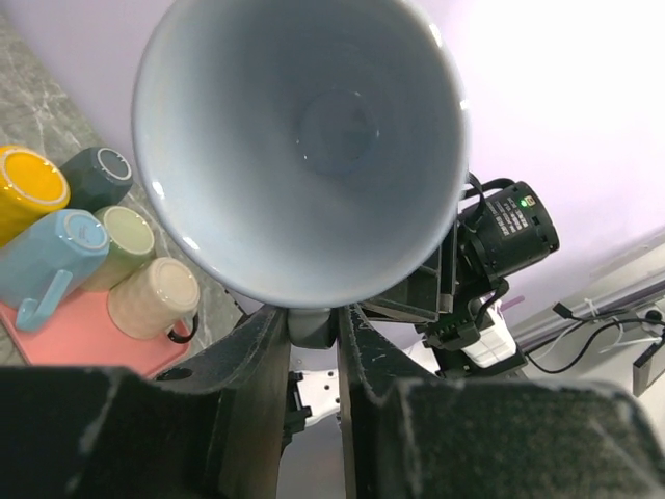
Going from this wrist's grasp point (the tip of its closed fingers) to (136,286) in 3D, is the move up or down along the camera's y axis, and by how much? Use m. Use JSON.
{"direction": "down", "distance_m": 0.026}

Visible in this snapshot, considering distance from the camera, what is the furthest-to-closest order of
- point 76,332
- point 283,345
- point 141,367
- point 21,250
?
point 141,367 → point 76,332 → point 21,250 → point 283,345

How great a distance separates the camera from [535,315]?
0.79m

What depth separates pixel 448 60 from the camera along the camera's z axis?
0.09 meters

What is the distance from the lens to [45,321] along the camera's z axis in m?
0.41

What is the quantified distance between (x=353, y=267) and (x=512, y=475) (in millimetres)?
86

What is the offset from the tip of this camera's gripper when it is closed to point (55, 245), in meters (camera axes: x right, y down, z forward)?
(-0.268, -0.024, 0.251)

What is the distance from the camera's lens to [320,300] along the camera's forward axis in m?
0.11

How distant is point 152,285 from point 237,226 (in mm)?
437

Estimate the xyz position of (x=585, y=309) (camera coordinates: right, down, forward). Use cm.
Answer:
(45.2, 10.1, 71.5)

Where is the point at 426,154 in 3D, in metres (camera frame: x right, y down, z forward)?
(0.026, -0.027, 0.111)

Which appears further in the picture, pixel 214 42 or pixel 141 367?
pixel 141 367

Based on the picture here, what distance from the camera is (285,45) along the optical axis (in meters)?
0.12

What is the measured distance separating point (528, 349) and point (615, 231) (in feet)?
0.88

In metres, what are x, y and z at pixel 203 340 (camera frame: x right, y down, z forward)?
(-0.207, 0.143, 0.657)

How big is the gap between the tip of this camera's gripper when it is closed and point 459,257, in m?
0.18

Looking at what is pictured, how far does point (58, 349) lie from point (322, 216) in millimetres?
457

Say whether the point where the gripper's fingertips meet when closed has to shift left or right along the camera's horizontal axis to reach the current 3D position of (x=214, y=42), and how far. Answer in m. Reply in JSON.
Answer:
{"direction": "left", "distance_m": 0.025}

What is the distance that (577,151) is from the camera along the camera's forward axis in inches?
27.01

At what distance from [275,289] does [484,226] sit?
8.22 inches

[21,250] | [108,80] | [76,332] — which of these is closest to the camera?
[21,250]

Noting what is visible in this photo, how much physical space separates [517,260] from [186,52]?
0.819 ft

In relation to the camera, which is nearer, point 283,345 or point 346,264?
point 283,345

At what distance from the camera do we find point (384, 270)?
0.11 m

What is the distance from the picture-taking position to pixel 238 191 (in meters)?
0.13

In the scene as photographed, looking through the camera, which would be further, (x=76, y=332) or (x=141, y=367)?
(x=141, y=367)

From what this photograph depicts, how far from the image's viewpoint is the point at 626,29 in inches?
23.99
